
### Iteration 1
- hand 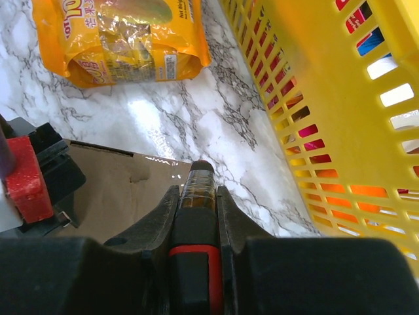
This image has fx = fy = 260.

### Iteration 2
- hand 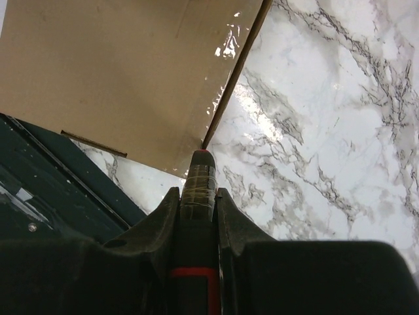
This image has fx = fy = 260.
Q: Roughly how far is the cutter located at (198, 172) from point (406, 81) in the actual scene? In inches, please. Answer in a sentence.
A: Between the cutter located at (198, 172) and point (406, 81), the distance is 11.9 in.
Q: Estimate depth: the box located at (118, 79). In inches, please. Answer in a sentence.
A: Looking through the camera, the box located at (118, 79) is about 8.5 in away.
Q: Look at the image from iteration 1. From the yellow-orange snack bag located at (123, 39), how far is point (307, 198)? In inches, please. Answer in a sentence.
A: A string stretched from the yellow-orange snack bag located at (123, 39) to point (307, 198) would measure 10.7 in.
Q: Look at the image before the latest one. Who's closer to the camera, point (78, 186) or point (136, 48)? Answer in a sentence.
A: Between point (78, 186) and point (136, 48), the one closer to the camera is point (78, 186).
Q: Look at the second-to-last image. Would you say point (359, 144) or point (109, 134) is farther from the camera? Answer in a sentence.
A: Between point (359, 144) and point (109, 134), the object deeper in the scene is point (109, 134).
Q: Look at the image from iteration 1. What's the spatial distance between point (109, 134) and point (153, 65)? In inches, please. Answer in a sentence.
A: The vector from point (109, 134) to point (153, 65) has a length of 3.9 in.
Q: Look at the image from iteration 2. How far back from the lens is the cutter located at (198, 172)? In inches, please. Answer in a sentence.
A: From the lens, the cutter located at (198, 172) is about 6.1 in away.
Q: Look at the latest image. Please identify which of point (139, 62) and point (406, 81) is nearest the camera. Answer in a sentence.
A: Weighing point (139, 62) against point (406, 81) for camera distance, the nearer is point (139, 62).
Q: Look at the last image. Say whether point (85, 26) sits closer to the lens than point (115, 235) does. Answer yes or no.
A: Yes
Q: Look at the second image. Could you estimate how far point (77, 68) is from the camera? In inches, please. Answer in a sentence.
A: Relative to the camera, point (77, 68) sits at a depth of 8.3 in.
